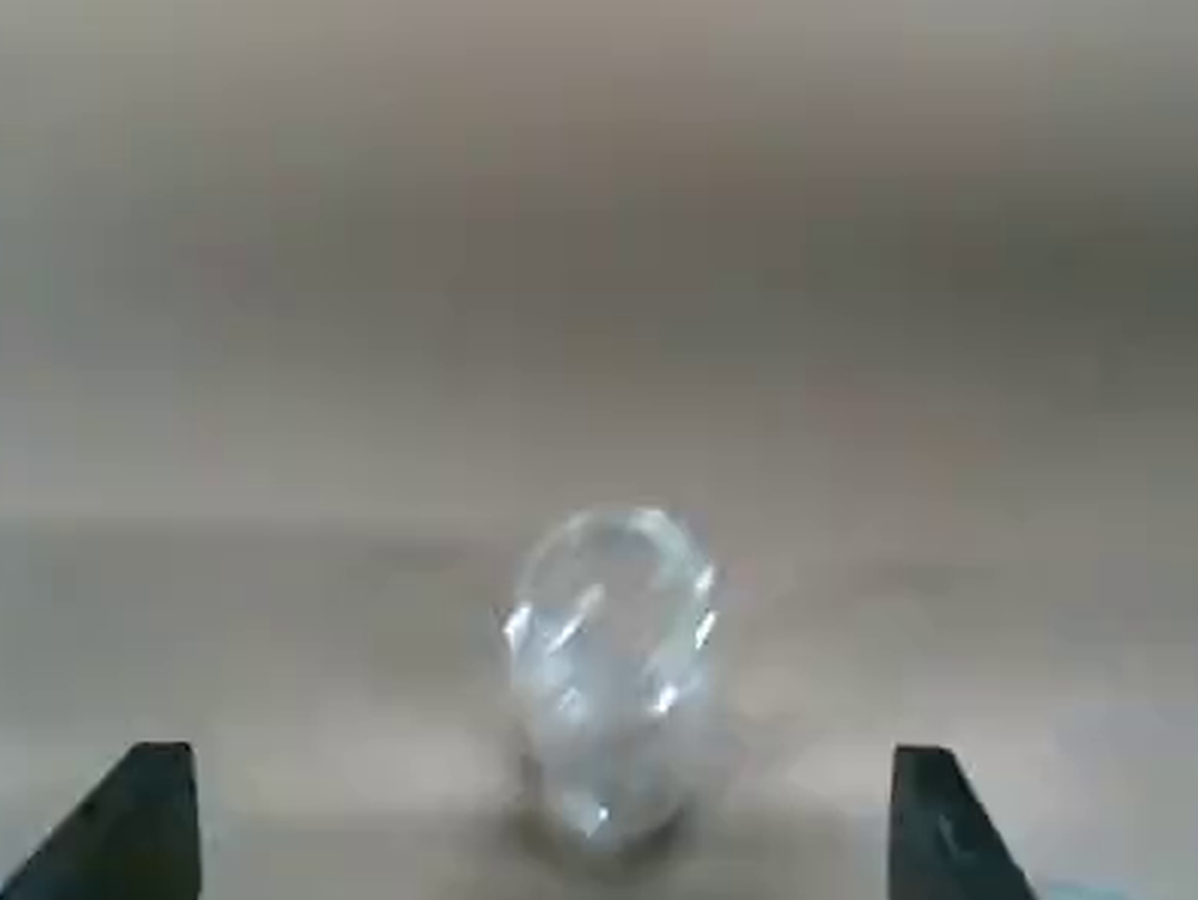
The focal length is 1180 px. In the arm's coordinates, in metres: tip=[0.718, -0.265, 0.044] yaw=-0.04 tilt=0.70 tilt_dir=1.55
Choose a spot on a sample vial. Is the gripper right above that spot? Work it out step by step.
Sample vial: at (612, 676)
Spot straight below the gripper: (573, 833)
Offset right in the picture ≈ 0.006 m
Offset up in the picture ≈ 0.026 m
Picture right, in the arm's axes = (cos(yaw), sin(yaw)) = (cos(-0.04), sin(-0.04)) = (0.999, -0.040)
Picture up, in the arm's axes = (-sin(yaw), cos(yaw)) = (0.040, 0.999)
Move = offset right × picture right + offset up × picture up = 0.006 × (0.999, -0.040) + 0.026 × (0.040, 0.999) = (0.007, 0.026) m
Goal = tip + move = (0.718, -0.265) + (0.007, 0.026) = (0.725, -0.239) m
Distance to move = √(0.007² + 0.026²) = 0.027 m
Lined up (within 0.02 m)? 0.027 ≥ 0.02, so no
